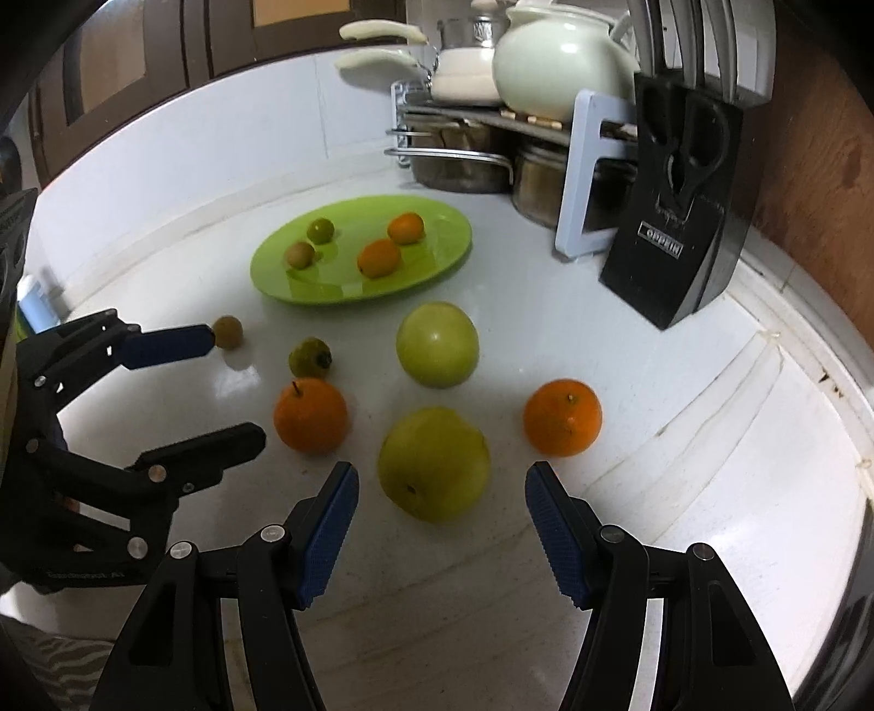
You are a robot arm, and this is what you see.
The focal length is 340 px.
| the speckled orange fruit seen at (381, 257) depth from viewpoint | 10.2 in |
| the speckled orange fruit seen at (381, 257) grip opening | 1.4 in |
